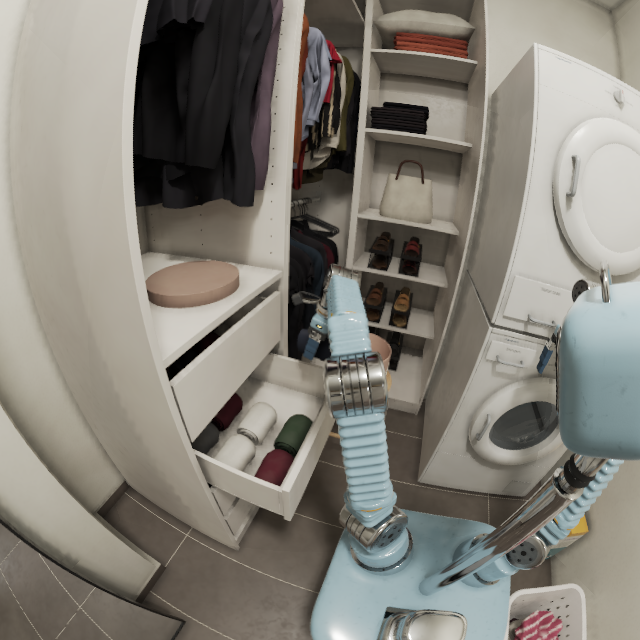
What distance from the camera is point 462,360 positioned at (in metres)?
1.026

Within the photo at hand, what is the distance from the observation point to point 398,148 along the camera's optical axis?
4.896 ft

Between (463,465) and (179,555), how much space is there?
1217 mm

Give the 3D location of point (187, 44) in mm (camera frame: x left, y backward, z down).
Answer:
(290, -398, -602)

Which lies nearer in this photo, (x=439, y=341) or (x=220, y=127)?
(x=220, y=127)

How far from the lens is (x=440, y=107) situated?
1.291m

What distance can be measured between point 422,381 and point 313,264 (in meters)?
0.961

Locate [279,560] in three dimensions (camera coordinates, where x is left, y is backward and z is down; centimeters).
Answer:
(15.3, -85.0, 90.8)

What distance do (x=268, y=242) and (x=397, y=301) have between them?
1056mm

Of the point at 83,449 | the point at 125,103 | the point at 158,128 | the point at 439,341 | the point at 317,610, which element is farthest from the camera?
the point at 439,341

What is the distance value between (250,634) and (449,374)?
1.309 meters

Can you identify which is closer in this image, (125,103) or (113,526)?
(125,103)

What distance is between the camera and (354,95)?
3.847 feet

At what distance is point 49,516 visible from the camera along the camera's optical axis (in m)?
0.340

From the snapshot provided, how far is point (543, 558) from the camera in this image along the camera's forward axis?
1.163ft

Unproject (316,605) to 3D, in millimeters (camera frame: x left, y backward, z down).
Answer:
(8, -465, 672)

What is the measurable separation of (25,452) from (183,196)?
69.7 centimetres

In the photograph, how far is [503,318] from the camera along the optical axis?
75.1 centimetres

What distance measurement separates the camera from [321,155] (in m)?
1.208

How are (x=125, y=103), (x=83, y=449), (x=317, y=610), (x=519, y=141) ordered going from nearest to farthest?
1. (x=125, y=103)
2. (x=317, y=610)
3. (x=519, y=141)
4. (x=83, y=449)

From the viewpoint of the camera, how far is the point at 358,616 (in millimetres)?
431

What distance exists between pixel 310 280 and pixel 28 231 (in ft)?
3.357

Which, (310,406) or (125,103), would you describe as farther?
(310,406)
